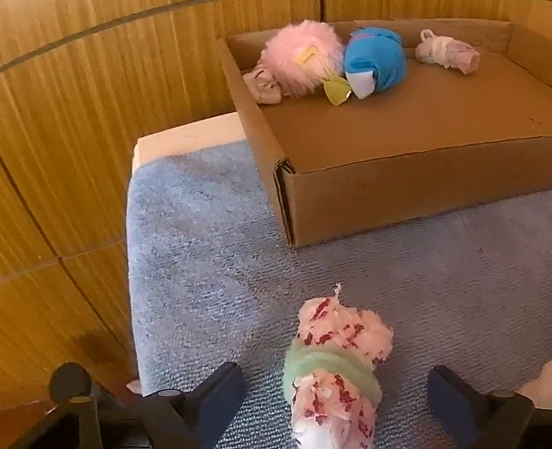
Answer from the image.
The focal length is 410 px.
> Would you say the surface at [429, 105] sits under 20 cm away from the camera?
No
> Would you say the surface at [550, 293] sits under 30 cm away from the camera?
Yes
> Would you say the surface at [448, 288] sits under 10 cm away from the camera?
No
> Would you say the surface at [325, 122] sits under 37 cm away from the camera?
Yes
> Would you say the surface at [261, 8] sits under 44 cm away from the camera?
Yes
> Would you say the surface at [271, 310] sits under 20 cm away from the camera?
Yes
